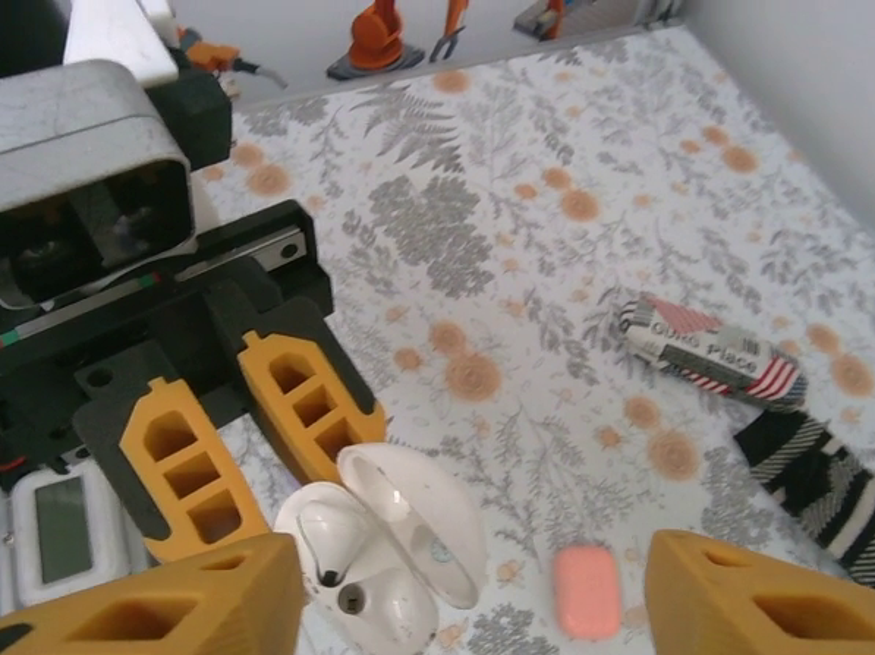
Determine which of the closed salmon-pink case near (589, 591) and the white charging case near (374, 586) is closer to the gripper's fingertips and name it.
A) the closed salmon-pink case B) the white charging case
B) the white charging case
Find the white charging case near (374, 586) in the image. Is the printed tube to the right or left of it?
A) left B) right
B) right
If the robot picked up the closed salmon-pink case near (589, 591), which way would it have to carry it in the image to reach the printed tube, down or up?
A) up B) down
A) up
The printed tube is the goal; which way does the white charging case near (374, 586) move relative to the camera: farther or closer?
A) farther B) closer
A) farther
